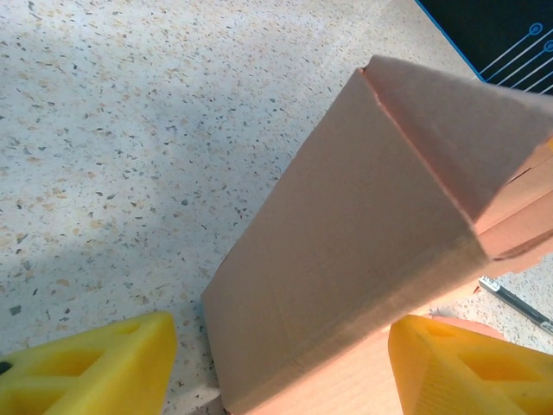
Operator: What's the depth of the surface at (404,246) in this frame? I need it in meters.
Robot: Approximately 0.061 meters.
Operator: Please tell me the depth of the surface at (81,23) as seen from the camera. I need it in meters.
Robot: The camera is 0.178 meters from the surface at (81,23).
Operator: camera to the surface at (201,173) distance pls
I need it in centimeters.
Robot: Somewhere near 17.2 centimeters.
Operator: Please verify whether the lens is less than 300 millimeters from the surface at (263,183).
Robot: Yes.
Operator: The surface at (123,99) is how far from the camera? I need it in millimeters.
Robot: The camera is 168 millimeters from the surface at (123,99).
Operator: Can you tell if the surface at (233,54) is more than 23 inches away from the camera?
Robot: No.
